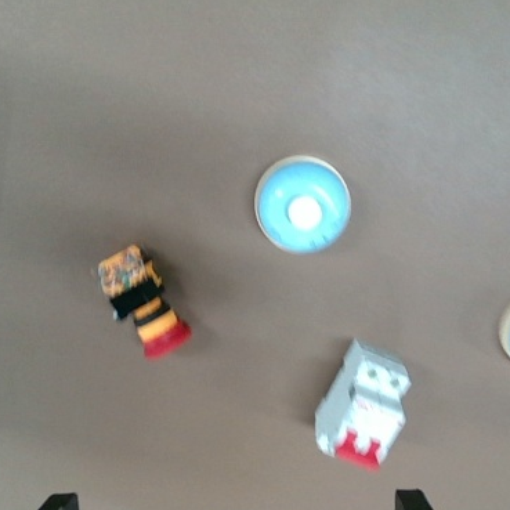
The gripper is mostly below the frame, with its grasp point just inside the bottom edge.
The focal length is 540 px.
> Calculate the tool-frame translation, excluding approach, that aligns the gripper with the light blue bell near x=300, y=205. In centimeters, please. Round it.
3 to the right, then 10 up
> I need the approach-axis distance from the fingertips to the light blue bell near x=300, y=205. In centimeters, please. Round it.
18
